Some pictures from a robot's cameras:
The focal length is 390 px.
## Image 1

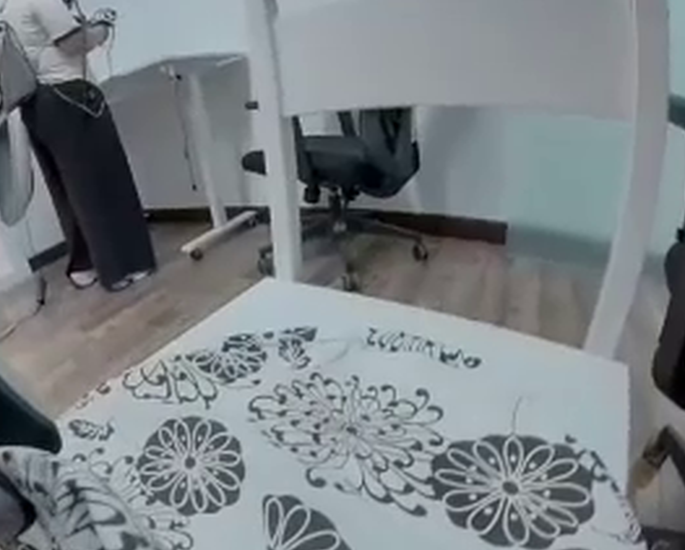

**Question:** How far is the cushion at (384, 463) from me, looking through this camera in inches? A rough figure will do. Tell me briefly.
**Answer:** It's roughly 9 in from the lens.

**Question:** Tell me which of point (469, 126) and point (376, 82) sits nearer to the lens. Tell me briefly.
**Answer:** It's point (376, 82).

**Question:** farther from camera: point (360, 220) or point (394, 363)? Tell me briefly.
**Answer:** Point (360, 220) is further away.

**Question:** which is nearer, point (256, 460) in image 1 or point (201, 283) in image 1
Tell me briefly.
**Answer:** The closer one is point (256, 460) in image 1.

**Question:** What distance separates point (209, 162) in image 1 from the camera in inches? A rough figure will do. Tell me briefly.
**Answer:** Close to 75 in.

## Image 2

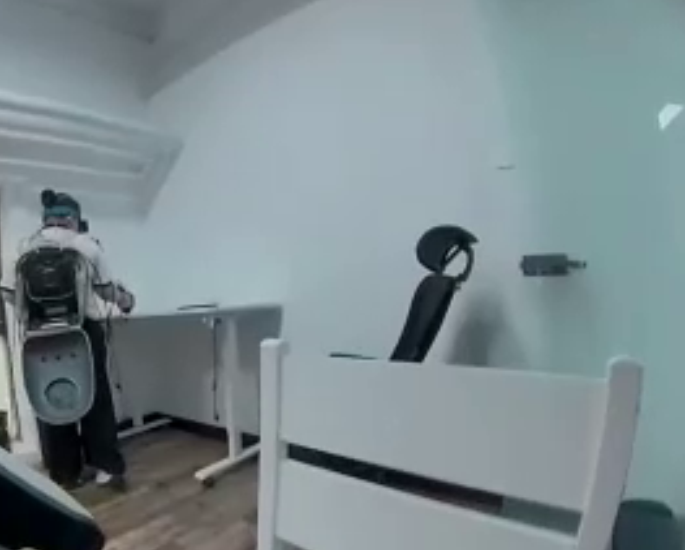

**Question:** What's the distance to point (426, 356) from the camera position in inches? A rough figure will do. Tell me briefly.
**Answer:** 64 in, roughly.

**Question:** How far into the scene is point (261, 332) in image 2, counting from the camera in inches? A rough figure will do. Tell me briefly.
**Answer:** Point (261, 332) in image 2 sits about 87 in away.

